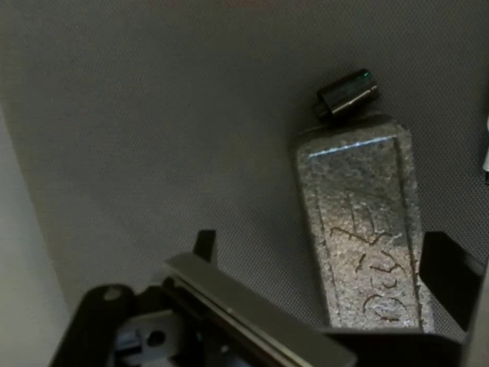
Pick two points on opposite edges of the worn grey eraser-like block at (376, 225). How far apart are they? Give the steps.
True size ≈ 4.8 cm
Edge pixels: (310, 233), (419, 220)
Size in pixels = √((419 - 310)² + (233 - 220)²) = 110 px
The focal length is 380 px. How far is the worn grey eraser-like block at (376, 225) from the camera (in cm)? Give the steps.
Depth = focal length × true size / size in pixels = 380 × 4.8 / 110 = 16.6 cm
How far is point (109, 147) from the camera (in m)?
0.200
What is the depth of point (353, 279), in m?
0.178
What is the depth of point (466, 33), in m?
0.170
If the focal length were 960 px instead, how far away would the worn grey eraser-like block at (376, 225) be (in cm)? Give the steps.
Depth = focal length × true size / size in pixels = 960 × 4.8 / 110 = 41.9 cm
